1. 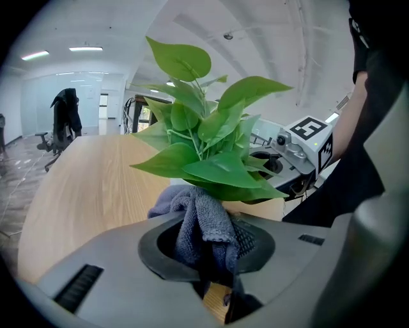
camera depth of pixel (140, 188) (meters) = 0.19
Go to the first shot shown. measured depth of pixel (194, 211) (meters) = 0.08
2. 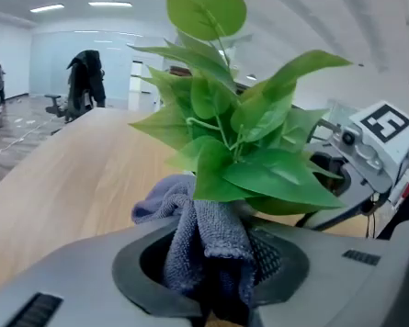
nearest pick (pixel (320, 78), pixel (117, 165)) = pixel (117, 165)
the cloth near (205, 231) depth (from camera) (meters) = 0.08
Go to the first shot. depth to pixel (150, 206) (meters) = 0.16
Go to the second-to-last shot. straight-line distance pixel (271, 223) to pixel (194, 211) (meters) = 0.07
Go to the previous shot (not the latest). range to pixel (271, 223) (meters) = 0.06
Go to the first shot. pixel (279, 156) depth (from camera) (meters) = 0.15
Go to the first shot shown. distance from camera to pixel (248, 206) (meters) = 0.23
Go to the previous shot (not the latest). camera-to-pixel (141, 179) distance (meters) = 0.22
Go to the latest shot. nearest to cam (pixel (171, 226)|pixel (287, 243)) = pixel (287, 243)
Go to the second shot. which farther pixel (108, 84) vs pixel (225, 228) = pixel (108, 84)
